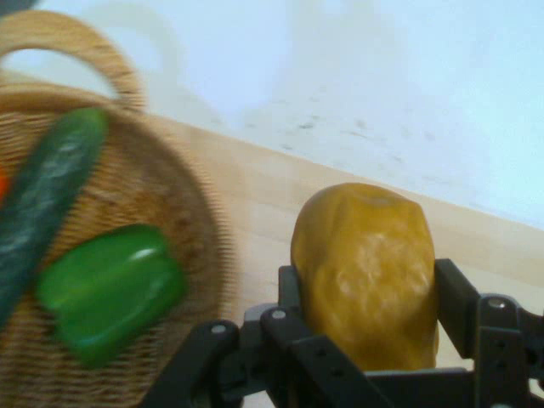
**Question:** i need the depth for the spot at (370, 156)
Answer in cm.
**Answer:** 41.5

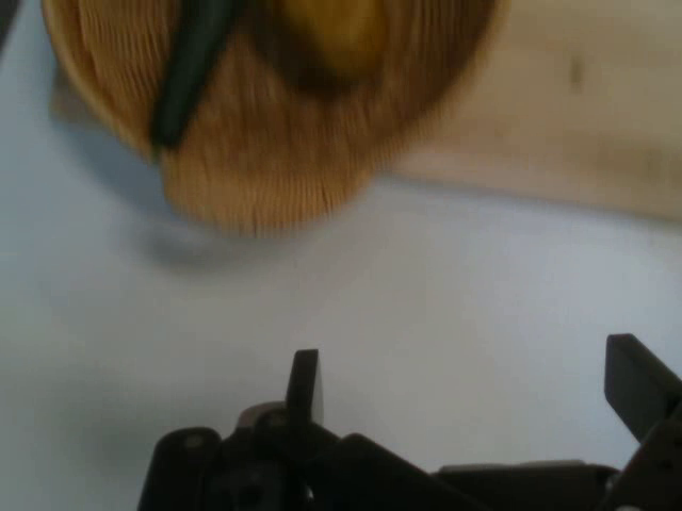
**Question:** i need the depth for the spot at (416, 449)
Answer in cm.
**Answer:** 39.7

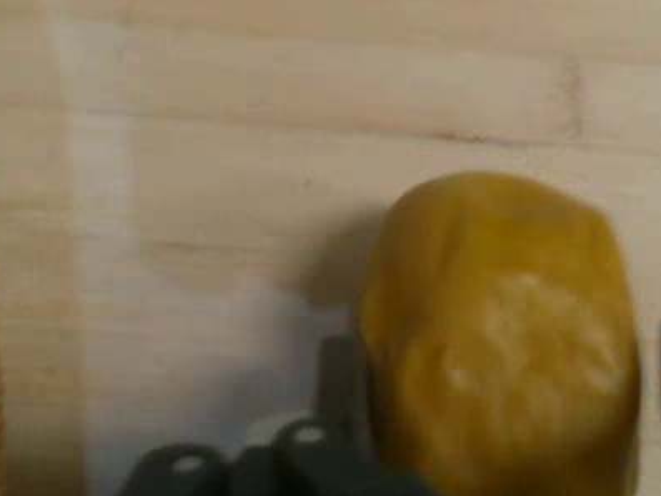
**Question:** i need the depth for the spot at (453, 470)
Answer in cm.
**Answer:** 15.9

